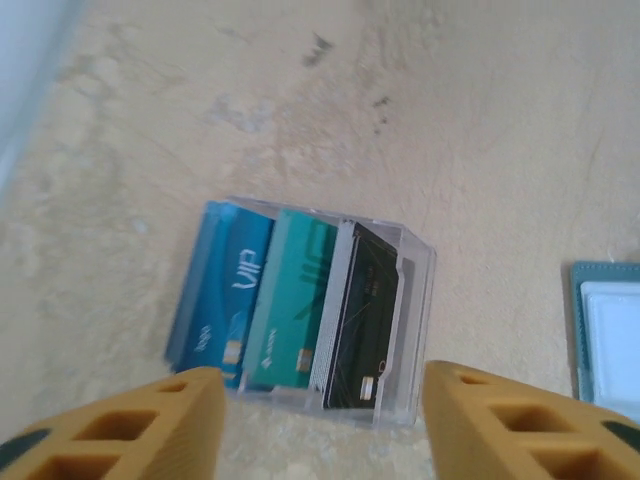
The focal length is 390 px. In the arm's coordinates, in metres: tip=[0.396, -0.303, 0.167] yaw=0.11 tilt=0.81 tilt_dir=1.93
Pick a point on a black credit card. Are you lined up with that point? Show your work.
Black credit card: pixel (361, 349)
Spot straight below the gripper: (376, 374)
Error right in the image ≈ -0.007 m
Error up in the image ≈ 0.012 m
Image right, in the arm's axes = (cos(yaw), sin(yaw)) = (cos(0.11), sin(0.11)) = (0.994, 0.110)
Image up, in the arm's axes = (-sin(yaw), cos(yaw)) = (-0.110, 0.994)
Move = error right × image right + error up × image up = -0.007 × (0.994, 0.110) + 0.012 × (-0.110, 0.994) = (-0.008, 0.011) m
New position = tip + move = (0.396, -0.303) + (-0.008, 0.011) = (0.388, -0.292) m
Length of the move = √((-0.008)² + 0.011²) = 0.014 m
Lined up (within 0.02 m)? 0.014 < 0.02, so yes
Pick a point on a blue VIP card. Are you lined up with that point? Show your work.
Blue VIP card: pixel (214, 314)
Spot straight below the gripper: (376, 374)
Error right in the image ≈ -0.077 m
Error up in the image ≈ 0.029 m
Image right, in the arm's axes = (cos(yaw), sin(yaw)) = (cos(0.11), sin(0.11)) = (0.994, 0.110)
Image up, in the arm's axes = (-sin(yaw), cos(yaw)) = (-0.110, 0.994)
Move = error right × image right + error up × image up = -0.077 × (0.994, 0.110) + 0.029 × (-0.110, 0.994) = (-0.080, 0.020) m
New position = tip + move = (0.396, -0.303) + (-0.080, 0.020) = (0.316, -0.283) m
Length of the move = √((-0.080)² + 0.020²) = 0.082 m
Lined up (within 0.02 m)? 0.082 ≥ 0.02, so no
